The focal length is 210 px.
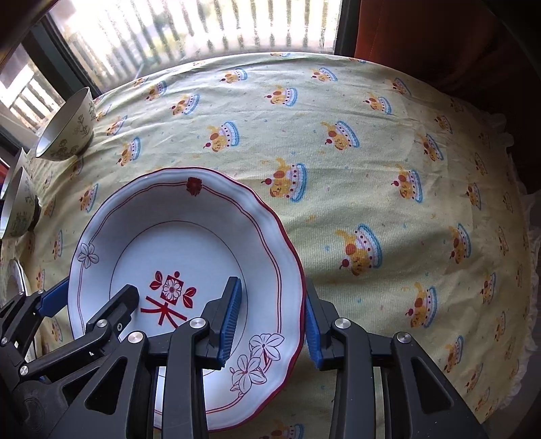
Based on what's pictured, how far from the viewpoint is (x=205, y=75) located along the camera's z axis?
219mm

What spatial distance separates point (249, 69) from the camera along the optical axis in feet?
0.710

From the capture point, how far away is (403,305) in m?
0.135

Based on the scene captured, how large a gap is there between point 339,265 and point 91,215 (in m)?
0.261

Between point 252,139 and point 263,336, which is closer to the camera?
point 263,336

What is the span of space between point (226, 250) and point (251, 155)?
0.094m

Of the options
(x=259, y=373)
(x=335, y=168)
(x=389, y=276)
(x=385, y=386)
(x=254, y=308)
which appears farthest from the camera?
(x=335, y=168)

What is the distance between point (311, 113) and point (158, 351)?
0.229m

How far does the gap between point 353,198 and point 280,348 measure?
0.128 metres

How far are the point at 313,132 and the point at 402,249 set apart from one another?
0.134 m

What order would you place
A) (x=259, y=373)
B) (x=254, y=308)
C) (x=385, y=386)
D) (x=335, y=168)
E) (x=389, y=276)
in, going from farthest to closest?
1. (x=335, y=168)
2. (x=389, y=276)
3. (x=254, y=308)
4. (x=259, y=373)
5. (x=385, y=386)

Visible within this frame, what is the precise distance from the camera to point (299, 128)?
184mm

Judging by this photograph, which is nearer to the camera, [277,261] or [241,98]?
[277,261]

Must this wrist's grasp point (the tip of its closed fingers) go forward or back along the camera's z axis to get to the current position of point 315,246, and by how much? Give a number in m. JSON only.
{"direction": "forward", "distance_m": 0.023}

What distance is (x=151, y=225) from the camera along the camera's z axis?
0.138m

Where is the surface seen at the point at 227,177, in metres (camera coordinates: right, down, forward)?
(-0.026, -0.033, 0.124)

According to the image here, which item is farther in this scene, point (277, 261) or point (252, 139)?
point (252, 139)

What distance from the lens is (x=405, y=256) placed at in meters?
0.143

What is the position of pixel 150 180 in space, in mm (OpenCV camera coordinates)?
(-86, -37, 130)

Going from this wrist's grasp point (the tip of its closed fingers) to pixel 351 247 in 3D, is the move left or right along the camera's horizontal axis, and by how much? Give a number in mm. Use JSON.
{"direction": "right", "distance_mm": 61}

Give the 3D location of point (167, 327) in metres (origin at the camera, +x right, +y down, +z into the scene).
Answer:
(-0.069, 0.065, 0.120)

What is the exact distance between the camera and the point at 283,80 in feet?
0.678

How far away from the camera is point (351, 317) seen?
0.137 m

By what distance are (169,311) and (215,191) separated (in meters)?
0.086

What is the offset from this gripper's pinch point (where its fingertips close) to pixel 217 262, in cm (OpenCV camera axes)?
(-3.4, -1.7, 0.0)

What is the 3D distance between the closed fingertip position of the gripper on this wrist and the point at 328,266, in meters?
0.046

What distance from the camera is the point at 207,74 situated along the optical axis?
0.718ft
